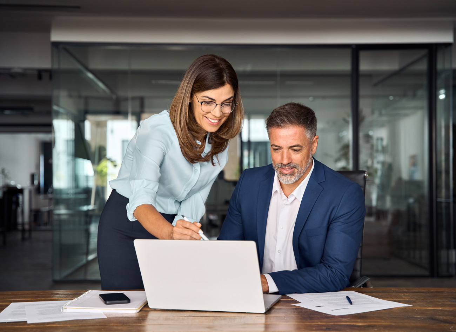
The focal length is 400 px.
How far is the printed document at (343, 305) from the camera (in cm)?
121.4
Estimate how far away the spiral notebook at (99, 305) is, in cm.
114.6
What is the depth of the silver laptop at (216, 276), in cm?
105.9
